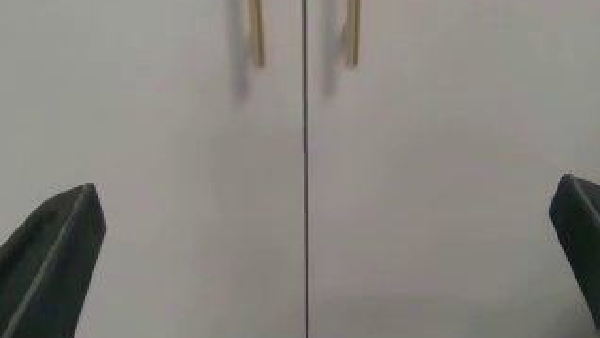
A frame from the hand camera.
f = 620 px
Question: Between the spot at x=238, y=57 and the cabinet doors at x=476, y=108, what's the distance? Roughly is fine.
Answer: ~9 in

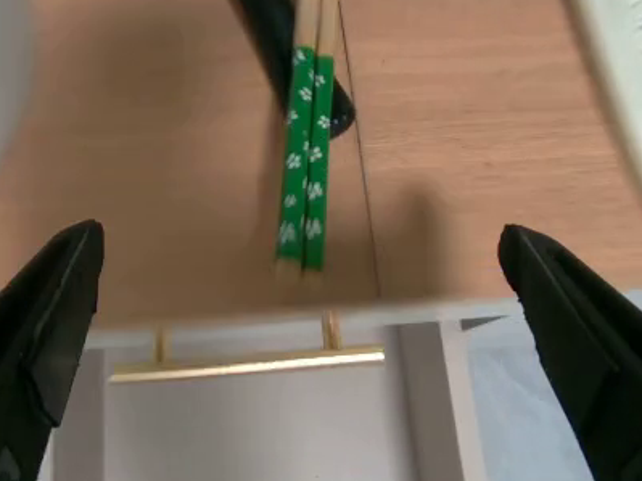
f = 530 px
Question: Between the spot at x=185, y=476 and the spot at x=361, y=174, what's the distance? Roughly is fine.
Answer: ~18 in

